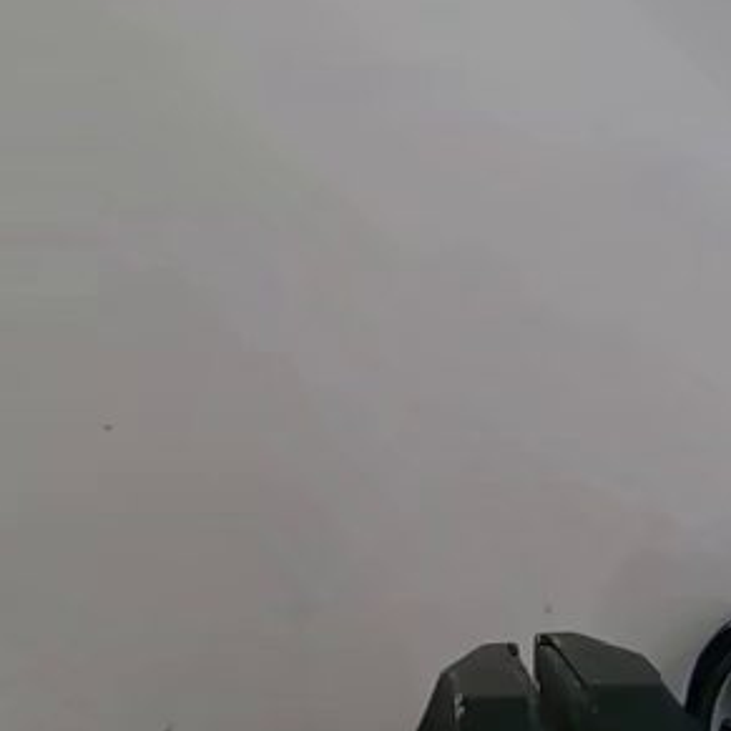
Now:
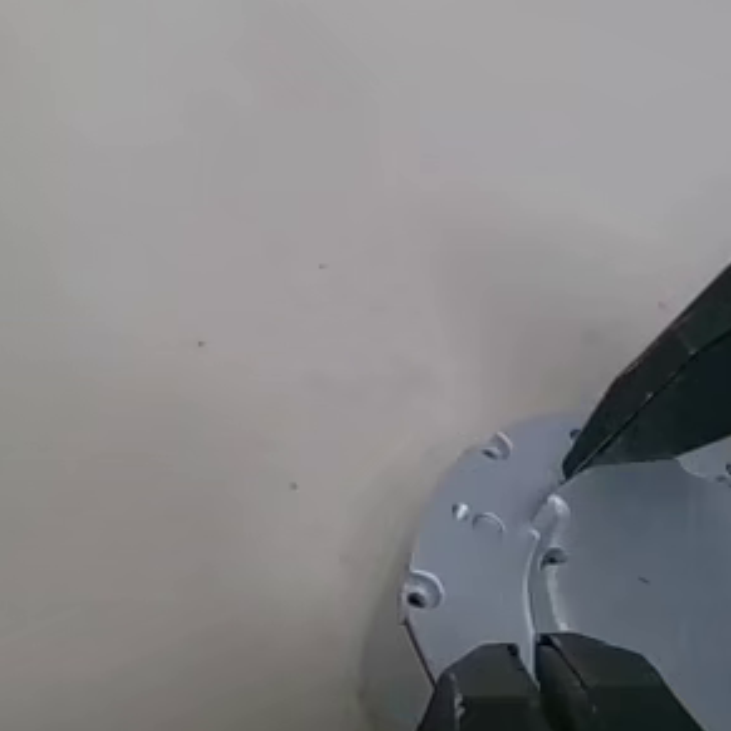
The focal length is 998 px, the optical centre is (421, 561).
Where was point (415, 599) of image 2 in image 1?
hidden
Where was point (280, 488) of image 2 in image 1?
[520, 609]
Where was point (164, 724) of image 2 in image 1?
out of view
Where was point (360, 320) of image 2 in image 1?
[601, 466]
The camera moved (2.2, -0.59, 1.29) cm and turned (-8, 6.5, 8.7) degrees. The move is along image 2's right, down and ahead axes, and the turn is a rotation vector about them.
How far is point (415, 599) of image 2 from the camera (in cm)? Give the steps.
Match in image 1: hidden, so can't triangulate
Depth ≈ 13.6 cm
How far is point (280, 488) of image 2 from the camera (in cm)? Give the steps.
Match in image 1: (520, 609)
Lens distortion: small
Without the rotation = (520, 609) rotated by (8, -6.5, -8.7) degrees = (402, 463)
Disparity in x = 402 − 280 = 122 px
Pixels from centre = 402 − 421 = -19 px
Depth = (focal length × move right − pixels from centre × move ahead) ÷ disparity = (998 × 2.2 − (-19) × 1.29) ÷ 122 = (2195.6 − (-24.51)) ÷ 122 = 2220.11 ÷ 122 = 18.2 cm
